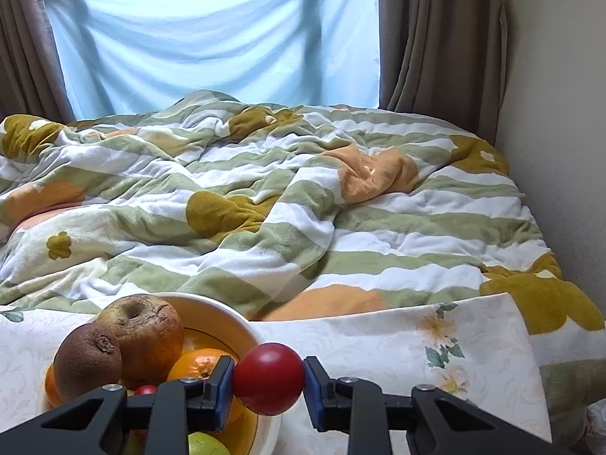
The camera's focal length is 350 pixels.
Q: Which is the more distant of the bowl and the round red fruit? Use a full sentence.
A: Of the two, the bowl and the round red fruit, the farther is the bowl.
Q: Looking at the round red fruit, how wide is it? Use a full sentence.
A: A gripper closing on the round red fruit needs an opening of about 0.028 m.
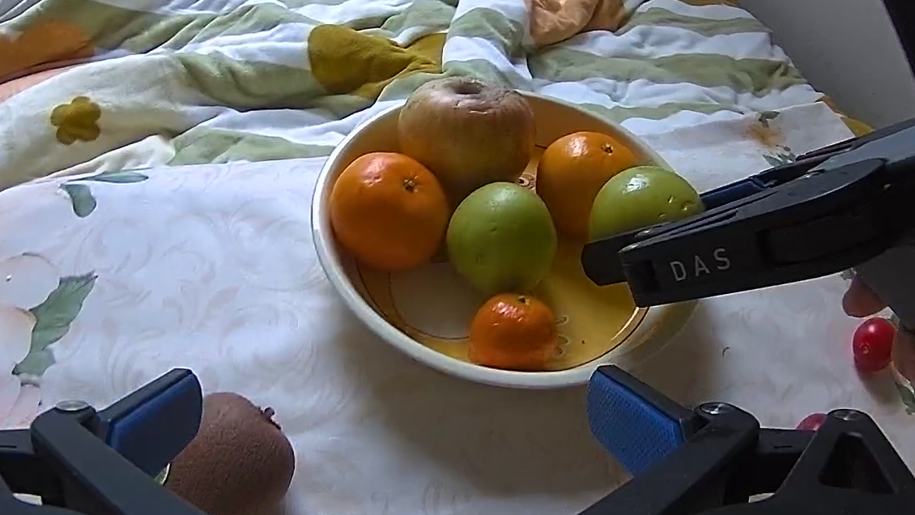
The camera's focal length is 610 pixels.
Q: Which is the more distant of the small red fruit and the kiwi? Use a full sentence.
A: Of the two, the small red fruit and the kiwi, the farther is the small red fruit.
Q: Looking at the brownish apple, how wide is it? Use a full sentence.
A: A gripper closing on the brownish apple needs an opening of about 0.067 m.
